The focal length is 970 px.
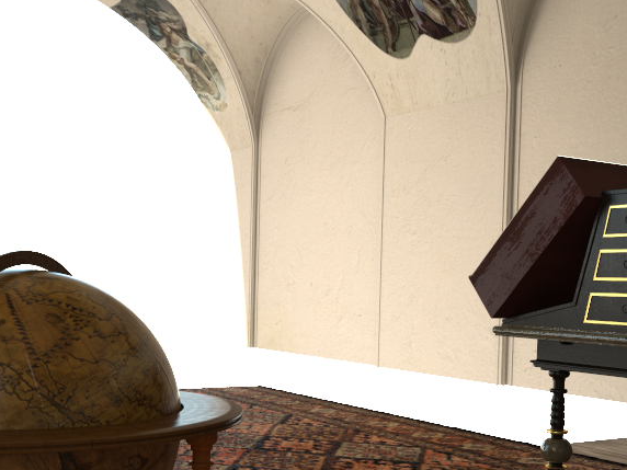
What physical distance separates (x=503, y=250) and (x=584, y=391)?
27.4 feet

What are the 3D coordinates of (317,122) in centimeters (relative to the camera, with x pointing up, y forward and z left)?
(210, 1854, -9)

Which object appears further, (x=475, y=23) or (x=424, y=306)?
(x=424, y=306)

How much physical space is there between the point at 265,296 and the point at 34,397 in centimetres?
1751

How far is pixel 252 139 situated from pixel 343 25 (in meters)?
4.85

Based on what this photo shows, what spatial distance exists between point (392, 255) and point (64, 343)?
13551 mm

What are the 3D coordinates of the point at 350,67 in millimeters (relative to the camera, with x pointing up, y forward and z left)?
(2966, 17631, -670)

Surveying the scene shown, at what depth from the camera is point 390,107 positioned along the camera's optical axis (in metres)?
16.2

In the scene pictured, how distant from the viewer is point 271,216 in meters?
19.9

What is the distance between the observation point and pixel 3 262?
9.22 ft

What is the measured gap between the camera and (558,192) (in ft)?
14.1

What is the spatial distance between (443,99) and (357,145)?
8.50ft

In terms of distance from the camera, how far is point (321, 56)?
18.5 metres

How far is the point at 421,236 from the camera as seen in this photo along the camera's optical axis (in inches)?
605

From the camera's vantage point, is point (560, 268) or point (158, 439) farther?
point (560, 268)

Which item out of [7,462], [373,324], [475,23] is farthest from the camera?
[373,324]

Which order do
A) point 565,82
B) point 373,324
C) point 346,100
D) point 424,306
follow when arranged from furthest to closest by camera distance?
point 346,100 → point 373,324 → point 424,306 → point 565,82

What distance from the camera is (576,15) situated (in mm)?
12859

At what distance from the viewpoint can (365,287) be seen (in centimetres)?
1684

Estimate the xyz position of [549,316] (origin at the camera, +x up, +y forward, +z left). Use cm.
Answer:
(-37, 441, -109)

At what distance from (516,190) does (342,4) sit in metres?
4.45

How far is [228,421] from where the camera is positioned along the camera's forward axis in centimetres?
274

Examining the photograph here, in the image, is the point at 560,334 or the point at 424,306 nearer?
the point at 560,334
